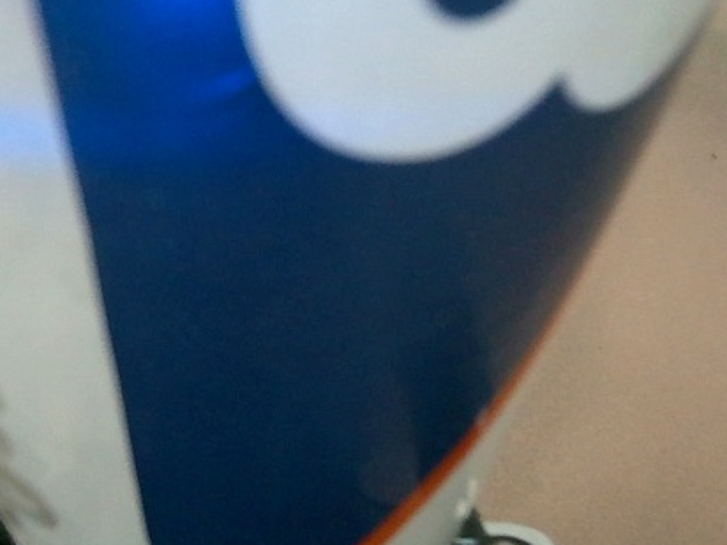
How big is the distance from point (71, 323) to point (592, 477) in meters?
0.18

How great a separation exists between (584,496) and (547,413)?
2.7 cm

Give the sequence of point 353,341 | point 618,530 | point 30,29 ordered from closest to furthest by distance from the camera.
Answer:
point 30,29, point 353,341, point 618,530

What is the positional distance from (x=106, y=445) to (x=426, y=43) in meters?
0.06

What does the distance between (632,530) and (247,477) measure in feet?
0.50

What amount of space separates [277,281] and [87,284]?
0.80 inches

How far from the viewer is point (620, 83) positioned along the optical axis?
0.08 meters

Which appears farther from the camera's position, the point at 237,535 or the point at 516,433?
the point at 516,433

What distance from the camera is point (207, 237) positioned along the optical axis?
7.1 centimetres

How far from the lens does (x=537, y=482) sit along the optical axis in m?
0.20

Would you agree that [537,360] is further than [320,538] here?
Yes

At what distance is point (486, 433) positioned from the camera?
19.5 centimetres

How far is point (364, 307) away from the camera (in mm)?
79

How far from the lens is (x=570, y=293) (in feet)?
0.80

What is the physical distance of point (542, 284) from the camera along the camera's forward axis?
0.14 m

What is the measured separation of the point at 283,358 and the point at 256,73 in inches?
1.26

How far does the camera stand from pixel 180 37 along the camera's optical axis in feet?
0.21

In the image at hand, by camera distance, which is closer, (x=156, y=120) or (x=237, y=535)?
(x=156, y=120)

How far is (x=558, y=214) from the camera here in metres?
0.10

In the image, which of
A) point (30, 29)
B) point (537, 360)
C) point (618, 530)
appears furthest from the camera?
point (537, 360)

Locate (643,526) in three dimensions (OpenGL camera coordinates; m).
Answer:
(0.077, -0.070, -0.201)

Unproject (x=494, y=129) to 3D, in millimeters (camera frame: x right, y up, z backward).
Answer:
(14, 16, -76)

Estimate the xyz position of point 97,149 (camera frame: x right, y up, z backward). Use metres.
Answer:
(-0.026, 0.012, -0.065)
